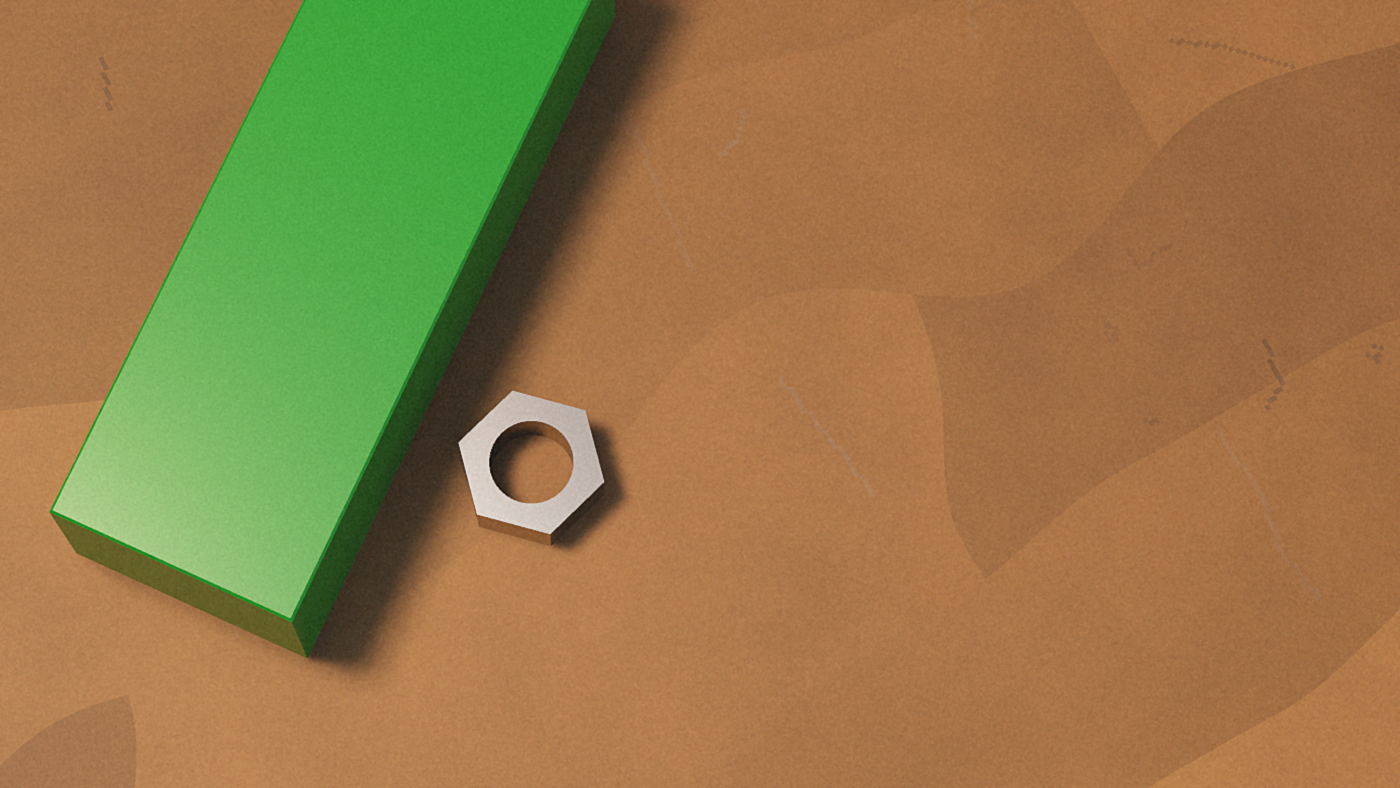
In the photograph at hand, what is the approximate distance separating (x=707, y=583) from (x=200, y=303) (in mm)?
87

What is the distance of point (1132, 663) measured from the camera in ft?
2.109

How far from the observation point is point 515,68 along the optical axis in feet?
2.052

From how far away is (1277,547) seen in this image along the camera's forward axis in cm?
64.7

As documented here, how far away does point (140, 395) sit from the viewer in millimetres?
614

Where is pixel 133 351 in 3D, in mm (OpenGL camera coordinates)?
(-80, 6, -615)

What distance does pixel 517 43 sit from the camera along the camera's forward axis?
626 millimetres

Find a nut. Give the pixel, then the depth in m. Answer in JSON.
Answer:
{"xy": [524, 422], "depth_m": 0.639}

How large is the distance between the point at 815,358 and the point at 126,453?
0.107m

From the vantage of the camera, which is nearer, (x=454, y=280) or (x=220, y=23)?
(x=454, y=280)

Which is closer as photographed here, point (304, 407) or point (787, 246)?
point (304, 407)

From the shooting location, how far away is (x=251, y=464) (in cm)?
61.2

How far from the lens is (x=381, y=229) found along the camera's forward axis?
0.620 m

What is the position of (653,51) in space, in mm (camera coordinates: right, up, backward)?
(-7, 52, -661)

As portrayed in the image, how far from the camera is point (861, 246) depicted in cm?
65.6
